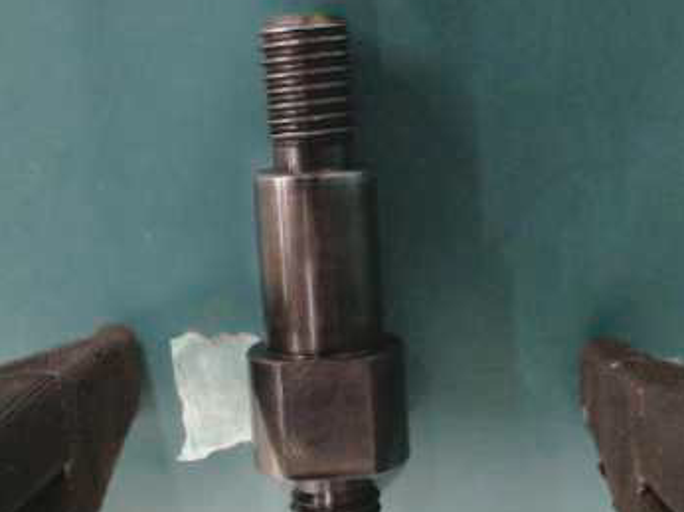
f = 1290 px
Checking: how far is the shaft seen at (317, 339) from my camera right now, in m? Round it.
Looks like 0.16 m.

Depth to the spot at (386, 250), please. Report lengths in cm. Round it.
Estimated at 16 cm.

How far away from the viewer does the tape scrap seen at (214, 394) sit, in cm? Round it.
Maybe 17 cm.

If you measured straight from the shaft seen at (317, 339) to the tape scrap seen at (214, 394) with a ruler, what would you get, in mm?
About 16 mm apart.

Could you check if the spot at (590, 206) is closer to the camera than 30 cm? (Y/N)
Y.

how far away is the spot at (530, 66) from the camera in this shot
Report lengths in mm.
It's roughly 159 mm from the lens.

